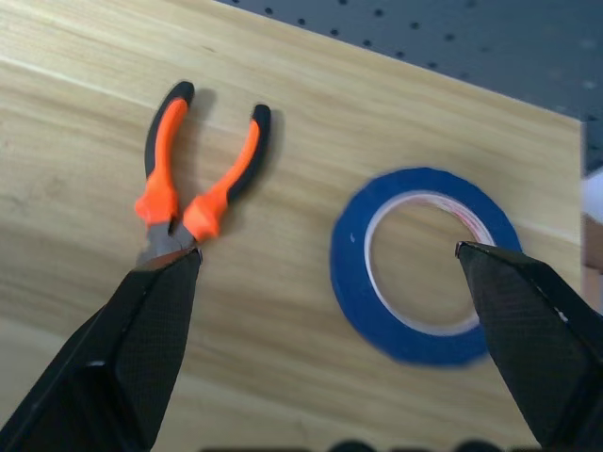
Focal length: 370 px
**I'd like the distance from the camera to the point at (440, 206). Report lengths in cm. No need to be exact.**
23 centimetres.

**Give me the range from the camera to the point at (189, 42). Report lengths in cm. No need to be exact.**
25 centimetres.

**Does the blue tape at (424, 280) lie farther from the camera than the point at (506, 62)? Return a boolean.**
False

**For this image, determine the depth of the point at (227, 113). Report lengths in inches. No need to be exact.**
9 inches.

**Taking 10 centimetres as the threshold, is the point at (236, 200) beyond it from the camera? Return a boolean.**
True

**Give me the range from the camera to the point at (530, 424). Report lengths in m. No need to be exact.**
0.07 metres.

